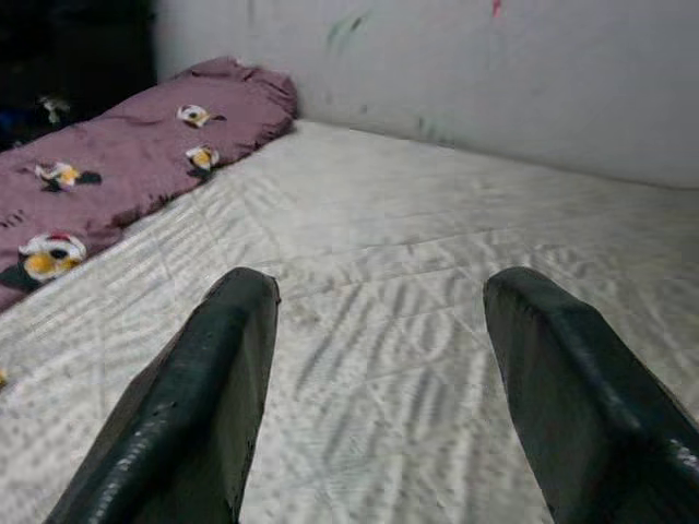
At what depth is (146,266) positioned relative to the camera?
733 mm

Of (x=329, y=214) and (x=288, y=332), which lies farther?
(x=329, y=214)

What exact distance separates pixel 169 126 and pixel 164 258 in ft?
2.029

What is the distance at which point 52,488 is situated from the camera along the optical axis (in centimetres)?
42.5

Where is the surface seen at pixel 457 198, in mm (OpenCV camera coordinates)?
(258, -142, 1054)

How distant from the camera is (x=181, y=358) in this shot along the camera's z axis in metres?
0.064

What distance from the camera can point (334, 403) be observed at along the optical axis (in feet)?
1.741

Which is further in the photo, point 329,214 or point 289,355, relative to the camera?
point 329,214

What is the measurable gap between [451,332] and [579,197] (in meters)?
0.688

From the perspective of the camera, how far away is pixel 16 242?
2.350 feet

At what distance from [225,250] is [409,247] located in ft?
1.107

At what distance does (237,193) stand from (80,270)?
36.4cm

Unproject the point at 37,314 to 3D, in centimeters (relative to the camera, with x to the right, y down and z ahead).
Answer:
(-43.2, 7.9, 62.0)

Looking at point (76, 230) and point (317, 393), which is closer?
point (317, 393)

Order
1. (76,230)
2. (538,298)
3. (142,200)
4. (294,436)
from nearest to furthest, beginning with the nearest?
(538,298) < (294,436) < (76,230) < (142,200)

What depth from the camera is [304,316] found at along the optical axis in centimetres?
65.9

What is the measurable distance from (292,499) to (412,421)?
16.1 centimetres

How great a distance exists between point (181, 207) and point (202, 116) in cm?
50.4

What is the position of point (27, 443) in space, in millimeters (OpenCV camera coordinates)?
(-330, 191, 461)

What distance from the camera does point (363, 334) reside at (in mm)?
635

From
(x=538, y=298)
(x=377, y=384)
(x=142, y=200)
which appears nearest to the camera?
(x=538, y=298)

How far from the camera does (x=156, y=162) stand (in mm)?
1037

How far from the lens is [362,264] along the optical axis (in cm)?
78.3
